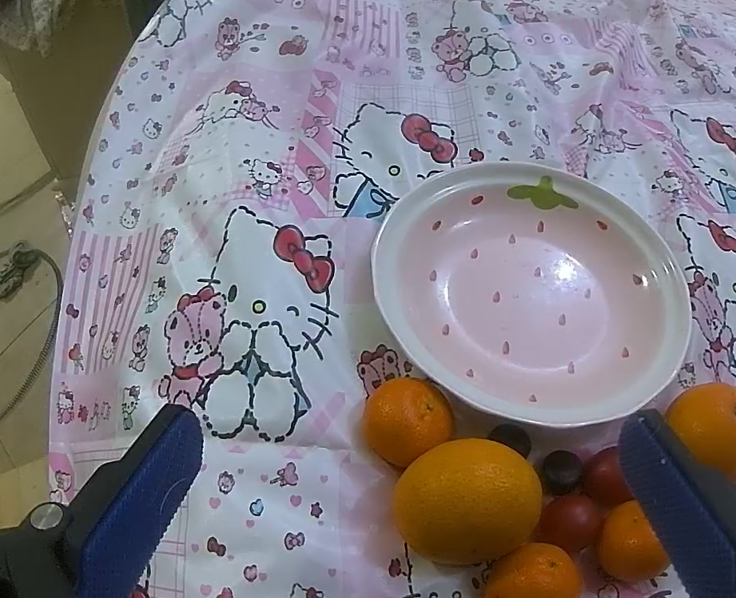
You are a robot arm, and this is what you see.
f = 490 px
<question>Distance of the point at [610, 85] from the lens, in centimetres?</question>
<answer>40.8 cm</answer>
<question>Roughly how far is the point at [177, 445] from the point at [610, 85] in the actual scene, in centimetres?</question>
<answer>47.9 cm</answer>
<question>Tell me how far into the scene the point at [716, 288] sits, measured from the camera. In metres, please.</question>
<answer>0.278 m</answer>
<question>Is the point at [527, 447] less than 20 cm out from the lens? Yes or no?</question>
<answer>No</answer>
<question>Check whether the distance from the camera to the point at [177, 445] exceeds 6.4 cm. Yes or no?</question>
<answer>Yes</answer>
